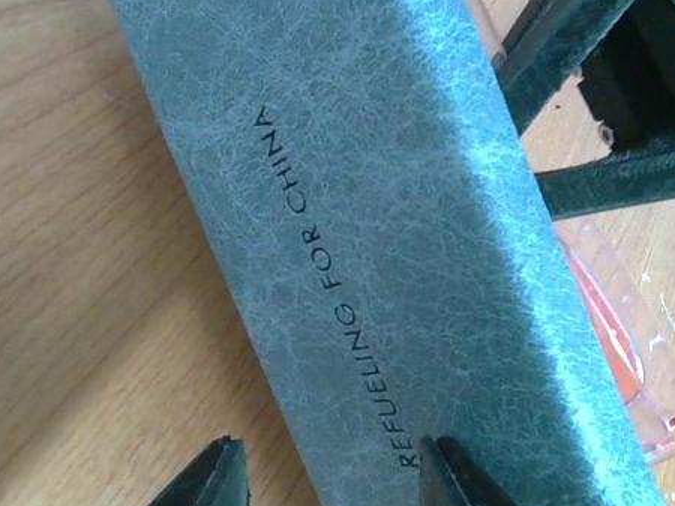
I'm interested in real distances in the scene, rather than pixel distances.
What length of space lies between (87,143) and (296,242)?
0.060 meters

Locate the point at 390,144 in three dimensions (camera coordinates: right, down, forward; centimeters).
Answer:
(0.7, -1.5, 8.3)

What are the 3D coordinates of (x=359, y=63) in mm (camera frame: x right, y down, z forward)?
(3, -26, 82)

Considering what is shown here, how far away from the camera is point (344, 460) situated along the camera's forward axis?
0.112 meters

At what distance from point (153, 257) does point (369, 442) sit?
0.064m

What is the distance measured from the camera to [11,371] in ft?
0.363

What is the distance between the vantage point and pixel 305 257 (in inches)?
3.94

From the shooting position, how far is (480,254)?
80 mm

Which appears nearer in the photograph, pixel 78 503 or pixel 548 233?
pixel 548 233

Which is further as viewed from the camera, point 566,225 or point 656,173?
point 566,225

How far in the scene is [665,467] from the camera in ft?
0.838

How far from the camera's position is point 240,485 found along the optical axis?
0.300ft

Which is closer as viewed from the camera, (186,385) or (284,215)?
(284,215)

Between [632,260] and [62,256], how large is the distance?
0.812 feet

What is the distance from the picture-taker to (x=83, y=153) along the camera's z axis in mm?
128

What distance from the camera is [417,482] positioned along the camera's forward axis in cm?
10.1
